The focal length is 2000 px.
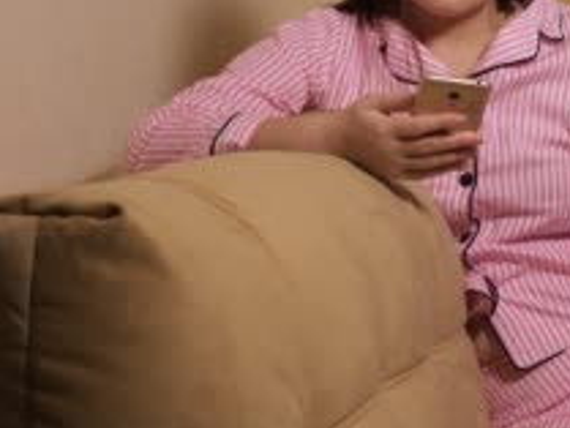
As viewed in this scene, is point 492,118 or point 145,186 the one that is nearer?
point 145,186

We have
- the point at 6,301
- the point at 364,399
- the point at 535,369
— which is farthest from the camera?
the point at 535,369

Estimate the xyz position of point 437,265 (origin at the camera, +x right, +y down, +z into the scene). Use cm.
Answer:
(13, 4, 171)

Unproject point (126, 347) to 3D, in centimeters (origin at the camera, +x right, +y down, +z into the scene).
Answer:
(-10, 8, 126)

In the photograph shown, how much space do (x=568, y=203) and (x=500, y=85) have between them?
0.47ft

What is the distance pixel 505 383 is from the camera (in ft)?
6.22

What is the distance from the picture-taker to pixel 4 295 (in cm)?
126

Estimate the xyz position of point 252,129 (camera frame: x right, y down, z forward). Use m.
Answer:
(-0.03, -0.08, 1.91)

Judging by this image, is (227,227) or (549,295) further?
(549,295)

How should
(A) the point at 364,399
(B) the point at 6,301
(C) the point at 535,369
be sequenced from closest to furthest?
(B) the point at 6,301
(A) the point at 364,399
(C) the point at 535,369

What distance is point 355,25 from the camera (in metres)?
2.11

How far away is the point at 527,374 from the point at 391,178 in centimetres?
29

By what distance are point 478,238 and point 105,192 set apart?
75cm

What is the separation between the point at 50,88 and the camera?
205 cm

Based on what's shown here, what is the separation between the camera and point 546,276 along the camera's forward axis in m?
1.98

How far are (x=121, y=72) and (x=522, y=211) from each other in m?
0.48

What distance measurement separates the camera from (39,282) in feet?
4.11

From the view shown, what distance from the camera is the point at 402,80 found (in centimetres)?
205

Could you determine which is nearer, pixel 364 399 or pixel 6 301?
pixel 6 301

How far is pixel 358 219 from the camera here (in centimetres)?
158

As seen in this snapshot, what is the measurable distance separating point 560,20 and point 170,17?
0.46 meters

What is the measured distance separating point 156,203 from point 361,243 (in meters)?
0.27

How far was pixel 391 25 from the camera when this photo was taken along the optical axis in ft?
6.89
